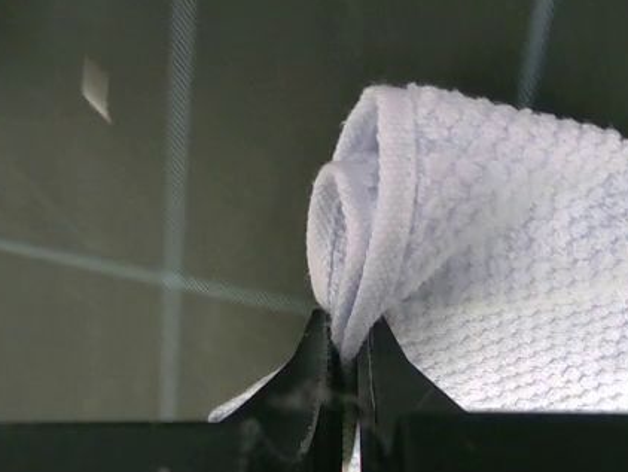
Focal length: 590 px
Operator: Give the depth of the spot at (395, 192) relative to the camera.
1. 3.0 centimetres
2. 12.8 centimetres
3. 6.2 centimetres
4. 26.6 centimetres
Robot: 2.
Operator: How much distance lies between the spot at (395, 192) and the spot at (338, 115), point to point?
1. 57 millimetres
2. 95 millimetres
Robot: 1.
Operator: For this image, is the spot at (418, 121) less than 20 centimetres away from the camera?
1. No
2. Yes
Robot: 2.
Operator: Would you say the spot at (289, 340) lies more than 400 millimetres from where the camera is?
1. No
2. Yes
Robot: 1.
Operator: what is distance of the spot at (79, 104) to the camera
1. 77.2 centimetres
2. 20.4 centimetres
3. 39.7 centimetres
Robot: 2.
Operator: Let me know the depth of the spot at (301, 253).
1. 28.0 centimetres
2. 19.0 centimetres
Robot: 2.
